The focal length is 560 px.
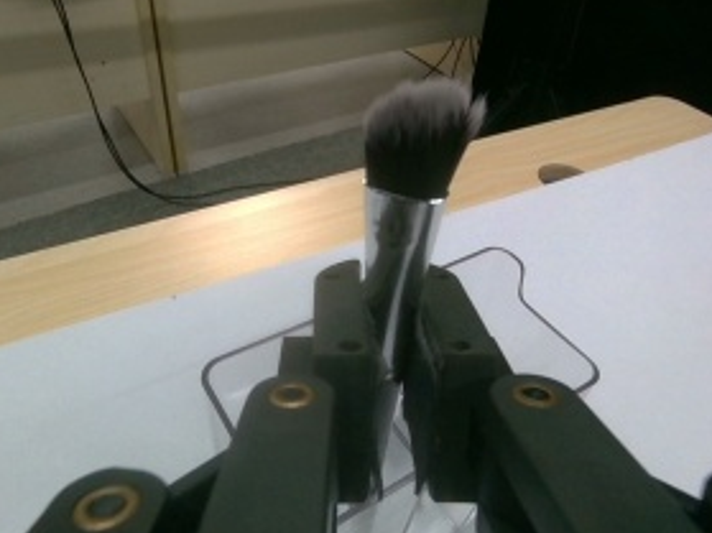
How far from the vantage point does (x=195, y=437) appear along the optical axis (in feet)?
0.840

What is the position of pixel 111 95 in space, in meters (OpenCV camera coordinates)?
(-0.579, -0.404, 1.282)

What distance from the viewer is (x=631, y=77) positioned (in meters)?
1.294

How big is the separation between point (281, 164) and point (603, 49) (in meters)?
0.890

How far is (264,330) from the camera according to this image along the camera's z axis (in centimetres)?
30.7

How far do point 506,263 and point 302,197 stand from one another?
0.542ft

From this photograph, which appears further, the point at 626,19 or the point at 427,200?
the point at 626,19

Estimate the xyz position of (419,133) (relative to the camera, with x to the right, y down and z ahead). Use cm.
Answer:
(0.8, -1.8, 7.5)

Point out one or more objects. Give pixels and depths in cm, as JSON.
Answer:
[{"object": "makeup brush", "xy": [407, 197], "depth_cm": 7.9}]

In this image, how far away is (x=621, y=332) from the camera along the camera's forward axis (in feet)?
1.104

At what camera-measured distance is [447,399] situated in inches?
3.04

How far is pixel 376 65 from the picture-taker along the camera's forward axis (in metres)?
1.896

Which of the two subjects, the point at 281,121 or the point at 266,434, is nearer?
the point at 266,434

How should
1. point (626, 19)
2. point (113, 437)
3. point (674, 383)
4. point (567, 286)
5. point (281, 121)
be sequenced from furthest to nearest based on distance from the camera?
point (281, 121)
point (626, 19)
point (567, 286)
point (674, 383)
point (113, 437)

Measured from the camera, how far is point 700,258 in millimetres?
397

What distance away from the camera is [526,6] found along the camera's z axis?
1.312 meters

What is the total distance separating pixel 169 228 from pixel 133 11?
1.034 meters

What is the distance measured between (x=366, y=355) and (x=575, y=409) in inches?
1.03
